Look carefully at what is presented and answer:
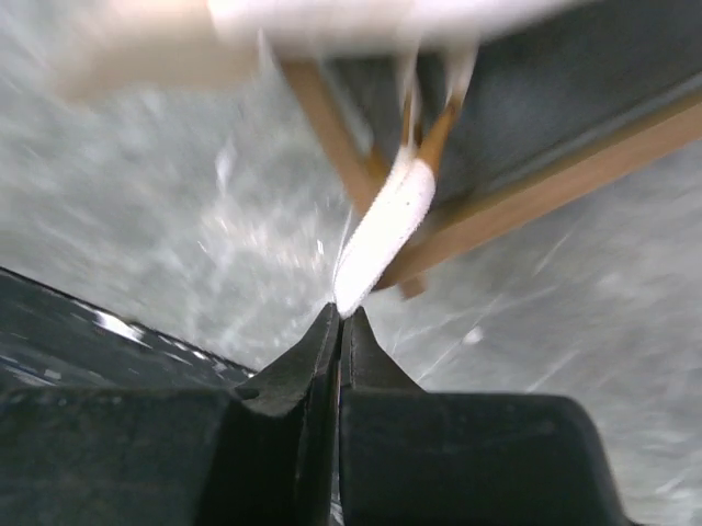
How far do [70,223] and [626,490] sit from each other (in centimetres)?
38.2

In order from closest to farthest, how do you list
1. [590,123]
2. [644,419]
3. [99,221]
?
[590,123] < [644,419] < [99,221]

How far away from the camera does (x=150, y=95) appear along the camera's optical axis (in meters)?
0.25

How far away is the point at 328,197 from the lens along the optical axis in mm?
250

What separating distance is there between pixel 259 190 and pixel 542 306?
0.18 m

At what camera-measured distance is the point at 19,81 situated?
262mm

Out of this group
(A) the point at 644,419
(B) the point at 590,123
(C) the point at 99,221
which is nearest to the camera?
(B) the point at 590,123

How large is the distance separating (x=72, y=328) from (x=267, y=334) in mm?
134

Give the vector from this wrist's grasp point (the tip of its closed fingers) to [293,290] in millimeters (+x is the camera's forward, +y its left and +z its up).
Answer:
(113, 35, 0)

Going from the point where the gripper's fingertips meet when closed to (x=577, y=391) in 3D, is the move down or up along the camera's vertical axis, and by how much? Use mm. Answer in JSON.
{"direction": "down", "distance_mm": 58}

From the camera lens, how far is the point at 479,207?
0.21 meters

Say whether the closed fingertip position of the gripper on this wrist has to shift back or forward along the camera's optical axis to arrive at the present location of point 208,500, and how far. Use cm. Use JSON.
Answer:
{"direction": "back", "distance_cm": 11.8}

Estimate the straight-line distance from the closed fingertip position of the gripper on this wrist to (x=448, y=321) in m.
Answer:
0.12

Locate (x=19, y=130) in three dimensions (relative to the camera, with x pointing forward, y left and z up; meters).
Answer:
(0.267, 0.214, 0.081)

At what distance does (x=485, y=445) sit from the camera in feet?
0.10

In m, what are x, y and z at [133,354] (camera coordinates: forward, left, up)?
(0.281, 0.149, -0.062)

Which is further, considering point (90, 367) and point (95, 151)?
point (90, 367)

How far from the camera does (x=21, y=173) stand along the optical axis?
27.2 cm

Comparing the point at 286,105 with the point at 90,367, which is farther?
the point at 90,367

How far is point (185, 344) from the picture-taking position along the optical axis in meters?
0.28

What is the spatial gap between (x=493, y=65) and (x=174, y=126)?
185 millimetres

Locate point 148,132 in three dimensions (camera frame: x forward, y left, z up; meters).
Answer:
(0.257, 0.127, 0.077)

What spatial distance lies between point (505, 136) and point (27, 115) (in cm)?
28.8

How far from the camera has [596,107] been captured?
22.6cm

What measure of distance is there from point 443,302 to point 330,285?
0.221 ft

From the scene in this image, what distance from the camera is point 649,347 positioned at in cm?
24.2

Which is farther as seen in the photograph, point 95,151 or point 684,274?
point 95,151
